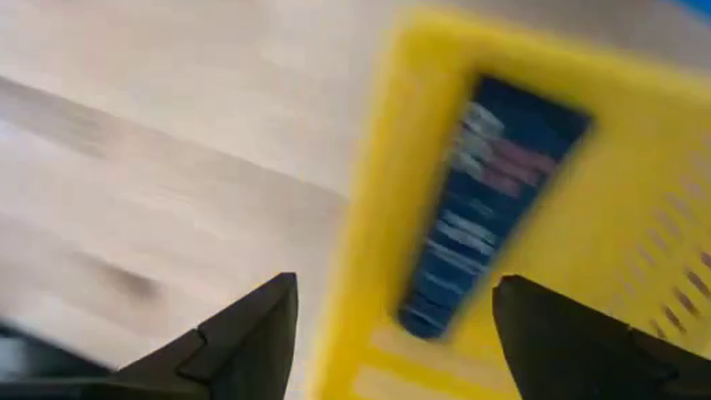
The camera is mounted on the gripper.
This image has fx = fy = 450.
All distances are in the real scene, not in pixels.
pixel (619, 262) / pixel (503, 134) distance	8.0 cm
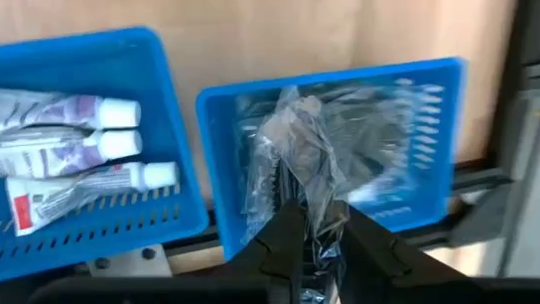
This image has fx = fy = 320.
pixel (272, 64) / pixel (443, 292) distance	20.1 cm
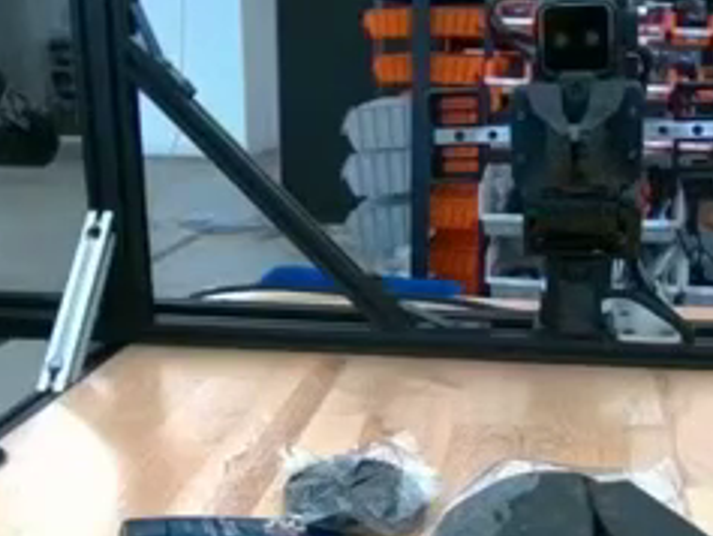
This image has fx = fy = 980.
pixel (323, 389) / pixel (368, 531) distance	20.9 cm
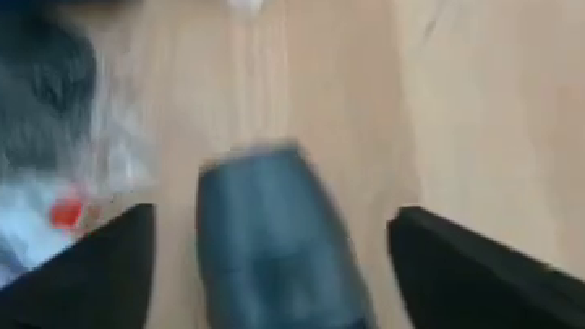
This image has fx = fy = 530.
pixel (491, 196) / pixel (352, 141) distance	5.3 cm
